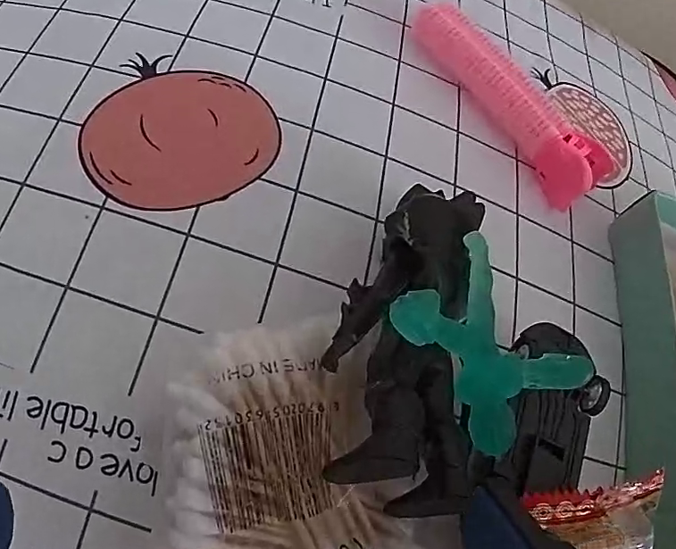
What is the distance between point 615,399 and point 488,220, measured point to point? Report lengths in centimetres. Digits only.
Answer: 8.7
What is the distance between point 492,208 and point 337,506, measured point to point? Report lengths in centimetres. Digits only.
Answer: 13.5
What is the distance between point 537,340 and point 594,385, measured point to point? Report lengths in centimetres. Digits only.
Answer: 2.7
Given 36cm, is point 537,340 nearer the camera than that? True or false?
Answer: true
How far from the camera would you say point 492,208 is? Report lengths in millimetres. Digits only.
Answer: 210
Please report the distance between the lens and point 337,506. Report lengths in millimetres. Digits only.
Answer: 119
